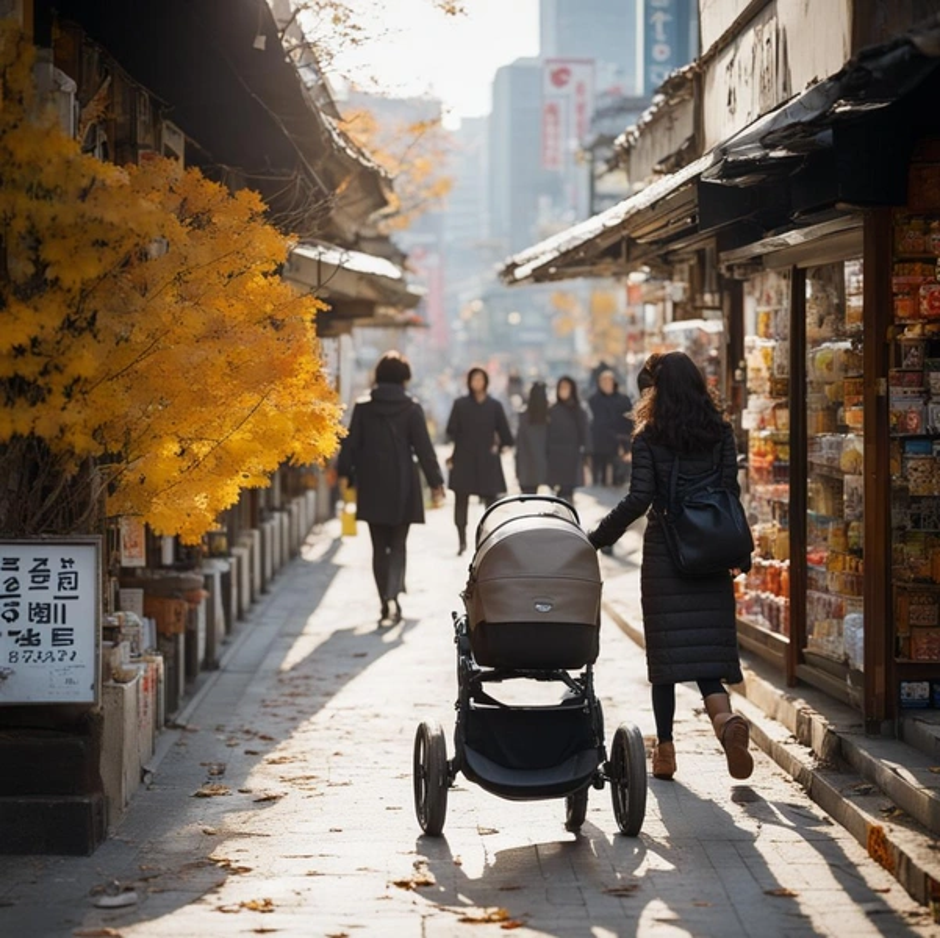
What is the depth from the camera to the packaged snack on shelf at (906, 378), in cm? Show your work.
Edges: (889, 377), (924, 380)
Physical span parallel to the image plane ≈ 18.8 cm
Span in pixels = √((924 − 889)² + (380 − 377)²) = 35 px
Focal length ≈ 1840 px
Depth = focal length × physical span / span in pixels = 1840 × 18.8 / 35 = 988.3 cm
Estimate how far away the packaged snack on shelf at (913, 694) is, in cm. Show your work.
Edges: (899, 695), (930, 695)
Physical span parallel to the image plane ≈ 16.6 cm
Span in pixels = 930 − 899 = 31 px
Depth = focal length × physical span / span in pixels = 1840 × 16.6 / 31 = 985.3 cm
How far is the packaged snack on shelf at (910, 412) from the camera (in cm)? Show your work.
Edges: (909, 396), (909, 435)
Physical span parallel to the image plane ≈ 20.5 cm
Span in pixels = 435 − 396 = 39 px
Depth = focal length × physical span / span in pixels = 1840 × 20.5 / 39 = 967.2 cm
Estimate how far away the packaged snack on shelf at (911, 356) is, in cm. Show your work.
Edges: (911, 339), (911, 370)
Physical span parallel to the image plane ≈ 16.2 cm
Span in pixels = 370 − 339 = 31 px
Depth = focal length × physical span / span in pixels = 1840 × 16.2 / 31 = 961.5 cm
